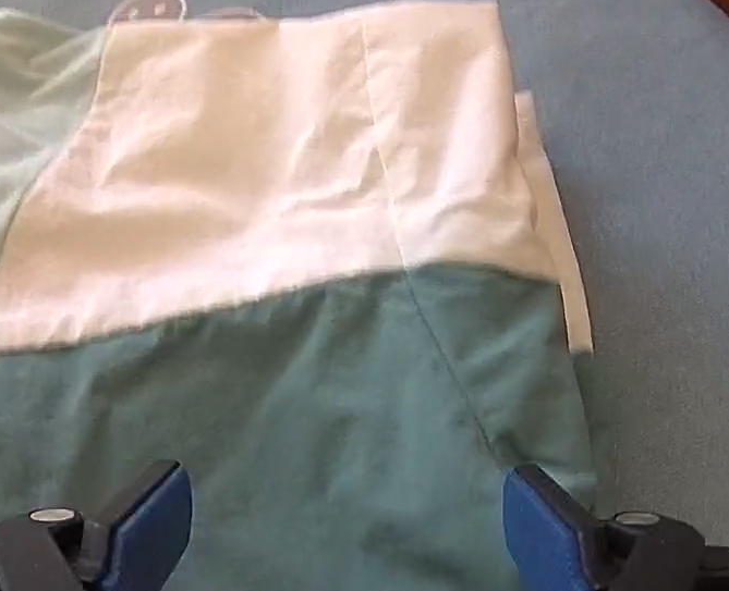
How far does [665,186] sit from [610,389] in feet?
0.319

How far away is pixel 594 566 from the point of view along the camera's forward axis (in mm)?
91

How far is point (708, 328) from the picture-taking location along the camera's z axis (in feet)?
0.857

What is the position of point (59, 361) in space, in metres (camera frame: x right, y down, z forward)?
(-0.079, 0.017, 0.200)

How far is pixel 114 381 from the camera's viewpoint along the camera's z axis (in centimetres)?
19.7

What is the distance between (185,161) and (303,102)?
1.70 inches

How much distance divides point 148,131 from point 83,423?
4.10 inches

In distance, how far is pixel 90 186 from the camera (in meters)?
0.241

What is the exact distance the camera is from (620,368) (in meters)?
0.254

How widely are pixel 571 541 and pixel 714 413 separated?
0.554 ft

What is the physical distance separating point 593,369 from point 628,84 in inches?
6.02

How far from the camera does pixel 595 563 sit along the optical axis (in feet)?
0.298

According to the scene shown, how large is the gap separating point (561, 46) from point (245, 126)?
18.1 cm

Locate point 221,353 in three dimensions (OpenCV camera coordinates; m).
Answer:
(-0.036, 0.014, 0.202)

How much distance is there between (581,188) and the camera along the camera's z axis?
0.305 meters

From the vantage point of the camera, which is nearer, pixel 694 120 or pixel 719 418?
pixel 719 418

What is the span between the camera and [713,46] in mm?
355

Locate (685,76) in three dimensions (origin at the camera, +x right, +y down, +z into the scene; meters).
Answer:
(0.147, -0.100, 0.343)

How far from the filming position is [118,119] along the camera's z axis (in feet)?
0.850
